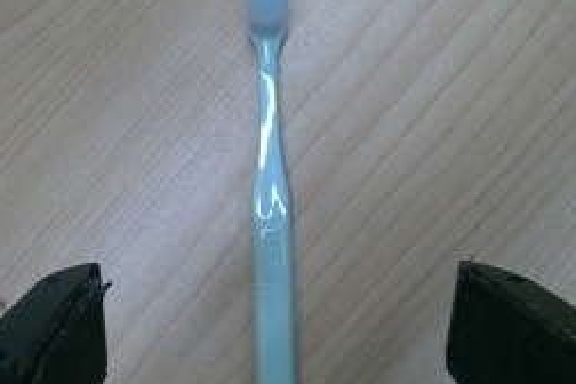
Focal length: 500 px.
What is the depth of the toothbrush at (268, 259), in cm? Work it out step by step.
True size ≈ 1.2 cm
Edges: (252, 260), (291, 259)
Apparent size = √((291 − 252)² + (260 − 259)²) = 39 px
Depth = focal length × true size ÷ apparent size = 500 × 1.2 ÷ 39 = 15.4 cm
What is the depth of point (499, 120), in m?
0.147
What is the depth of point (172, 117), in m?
0.161
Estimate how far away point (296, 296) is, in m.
0.161
